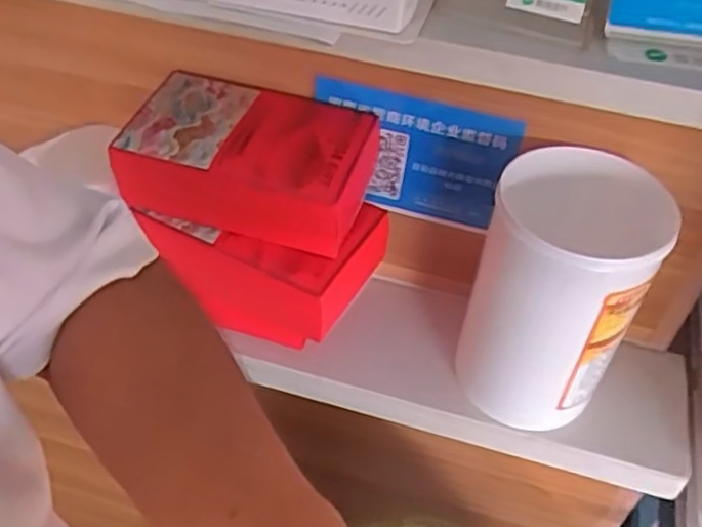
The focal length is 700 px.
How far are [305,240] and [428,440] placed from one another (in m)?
0.275

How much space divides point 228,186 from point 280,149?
50mm

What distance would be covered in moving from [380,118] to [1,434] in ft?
1.286

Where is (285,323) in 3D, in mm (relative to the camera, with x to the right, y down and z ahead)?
(-55, 50, 585)

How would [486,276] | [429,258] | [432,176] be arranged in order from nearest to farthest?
1. [486,276]
2. [432,176]
3. [429,258]

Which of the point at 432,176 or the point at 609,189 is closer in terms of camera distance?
the point at 609,189

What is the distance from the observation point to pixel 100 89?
25.77 inches

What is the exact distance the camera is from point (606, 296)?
0.490 metres

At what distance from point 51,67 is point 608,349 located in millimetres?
547

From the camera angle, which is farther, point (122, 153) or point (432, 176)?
point (432, 176)

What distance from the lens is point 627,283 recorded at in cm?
48.4

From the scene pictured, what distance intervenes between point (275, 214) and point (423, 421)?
0.787 feet

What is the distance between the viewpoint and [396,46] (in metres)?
0.486

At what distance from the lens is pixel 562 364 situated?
0.551m

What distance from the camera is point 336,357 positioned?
674 mm

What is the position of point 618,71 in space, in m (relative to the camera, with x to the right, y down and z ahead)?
(0.180, -0.129, 0.473)

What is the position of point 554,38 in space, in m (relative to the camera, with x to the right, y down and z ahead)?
(0.143, -0.157, 0.492)

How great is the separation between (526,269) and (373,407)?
0.728 feet

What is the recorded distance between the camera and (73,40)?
630 millimetres

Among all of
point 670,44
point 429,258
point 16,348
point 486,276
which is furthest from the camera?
point 429,258

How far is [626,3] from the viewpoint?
1.575ft

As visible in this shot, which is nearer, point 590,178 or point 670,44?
point 670,44

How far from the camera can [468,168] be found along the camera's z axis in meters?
0.603
